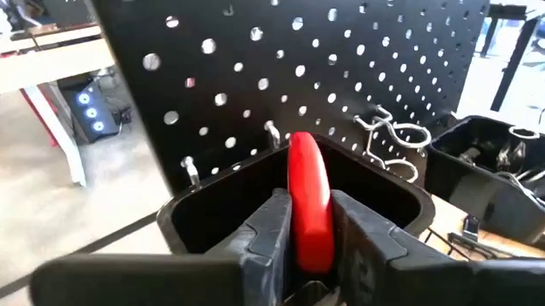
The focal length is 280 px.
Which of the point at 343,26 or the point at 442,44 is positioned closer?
the point at 343,26

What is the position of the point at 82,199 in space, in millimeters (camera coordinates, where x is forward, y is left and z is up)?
(1712, 1152, -280)

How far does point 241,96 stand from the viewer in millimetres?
148

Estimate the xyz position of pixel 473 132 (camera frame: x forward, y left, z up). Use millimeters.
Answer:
(291, -211, 21)

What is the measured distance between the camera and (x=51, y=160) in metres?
2.073

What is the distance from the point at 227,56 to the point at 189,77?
0.068 feet

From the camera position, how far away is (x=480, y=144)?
0.957 ft

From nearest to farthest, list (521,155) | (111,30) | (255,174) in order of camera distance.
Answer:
1. (111,30)
2. (255,174)
3. (521,155)

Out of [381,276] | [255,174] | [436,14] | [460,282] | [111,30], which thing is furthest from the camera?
[436,14]

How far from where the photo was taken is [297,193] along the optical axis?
98mm

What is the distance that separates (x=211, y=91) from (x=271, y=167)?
5.5 centimetres

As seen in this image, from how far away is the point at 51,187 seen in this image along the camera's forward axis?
1.815m

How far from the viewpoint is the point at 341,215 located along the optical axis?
0.086 metres

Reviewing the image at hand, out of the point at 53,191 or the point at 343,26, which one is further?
the point at 53,191

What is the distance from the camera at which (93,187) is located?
1.790 m

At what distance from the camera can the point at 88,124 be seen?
7.417ft

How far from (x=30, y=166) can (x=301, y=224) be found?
2615 mm

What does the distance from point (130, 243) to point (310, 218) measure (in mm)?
1602

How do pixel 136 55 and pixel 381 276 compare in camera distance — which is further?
pixel 136 55

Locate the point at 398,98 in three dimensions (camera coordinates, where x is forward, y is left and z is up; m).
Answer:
(0.242, -0.110, 0.047)

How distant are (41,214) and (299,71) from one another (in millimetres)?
2018

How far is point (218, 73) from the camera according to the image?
134mm

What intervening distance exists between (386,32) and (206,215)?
0.561ft
